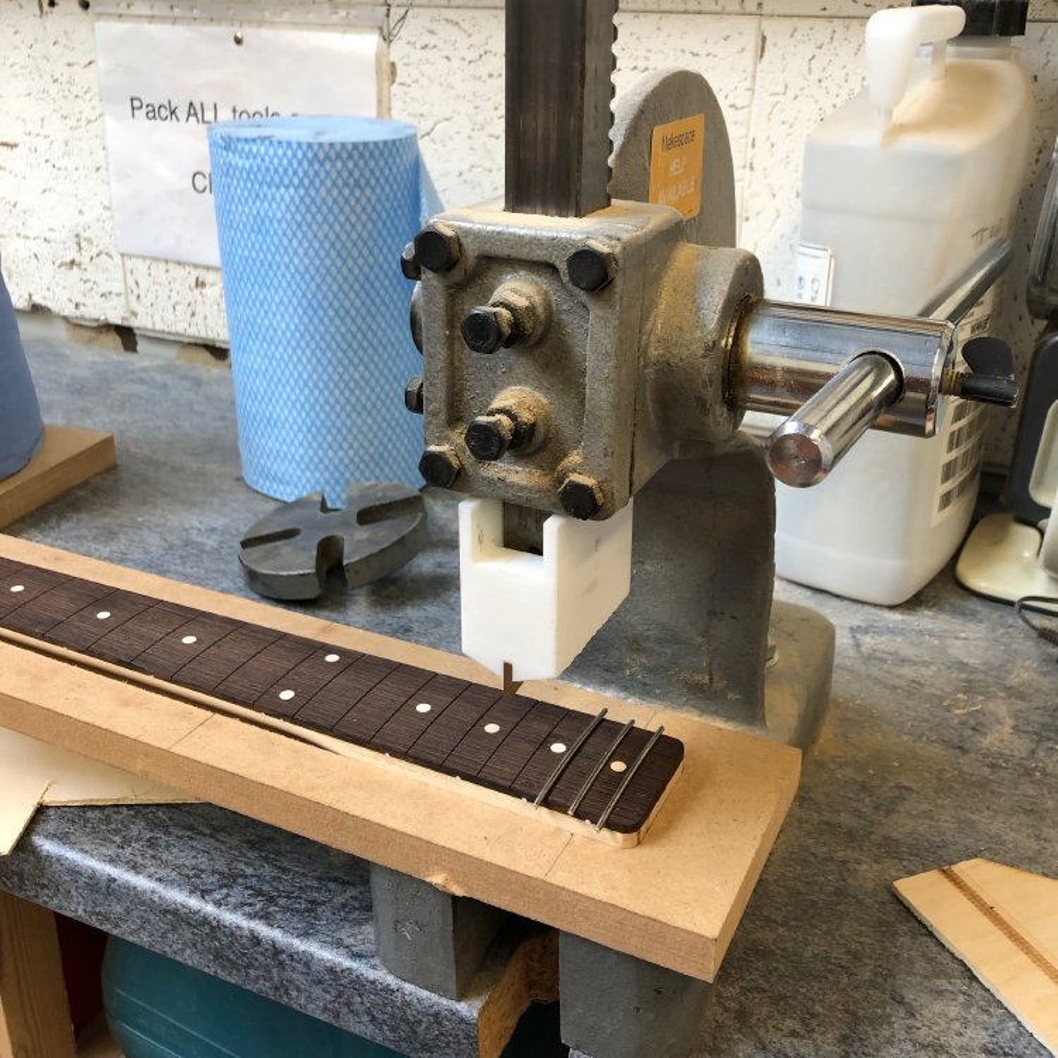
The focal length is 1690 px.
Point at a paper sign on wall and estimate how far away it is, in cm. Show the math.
Pixel: (203, 96)
Edges: (110, 181), (373, 31)
Span in the image = sqrt((373 - 110)**2 + (181 - 31)**2) = 303 px
Real span ~ 23.8 cm
Distance = focal length * real span / span in the image = 1690 * 23.8 / 303 = 132.7 cm
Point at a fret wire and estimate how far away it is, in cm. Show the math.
Pixel: (628, 779)
Edges: (597, 830), (660, 728)
Span in the image = sqrt((660 - 597)**2 + (830 - 728)**2) = 120 px
Real span ~ 5.1 cm
Distance = focal length * real span / span in the image = 1690 * 5.1 / 120 = 71.8 cm
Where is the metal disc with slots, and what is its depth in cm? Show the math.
Pixel: (333, 540)
Edges: (243, 567), (425, 514)
Span in the image = sqrt((425 - 243)**2 + (567 - 514)**2) = 190 px
Real span ~ 11.5 cm
Distance = focal length * real span / span in the image = 1690 * 11.5 / 190 = 102.3 cm
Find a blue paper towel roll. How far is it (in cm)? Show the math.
Pixel: (319, 298)
Edges: (311, 117), (330, 504)
Span in the image = sqrt((330 - 311)**2 + (504 - 117)**2) = 387 px
Real span ~ 24.4 cm
Distance = focal length * real span / span in the image = 1690 * 24.4 / 387 = 106.6 cm
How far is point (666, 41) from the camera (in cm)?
112.8
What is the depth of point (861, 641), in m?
0.980
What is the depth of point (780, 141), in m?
1.115
